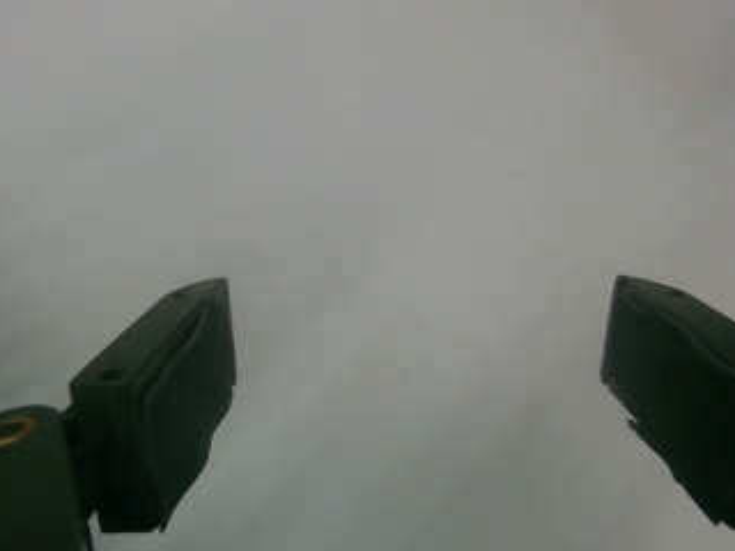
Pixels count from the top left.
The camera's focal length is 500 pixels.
Prompt: What's the z-distance of the point at <439, 255> from the camera? Tell me briefly.
Response: The point at <439, 255> has a depth from the camera of 0.217 meters.

Prompt: What's the z-distance of the point at <621, 269> from the camera? Tell me briefly.
Response: The point at <621, 269> has a depth from the camera of 0.228 meters.

Prompt: What's the z-distance of the point at <279, 368> from the camera? Tell me briefly.
Response: The point at <279, 368> has a depth from the camera of 0.191 meters.

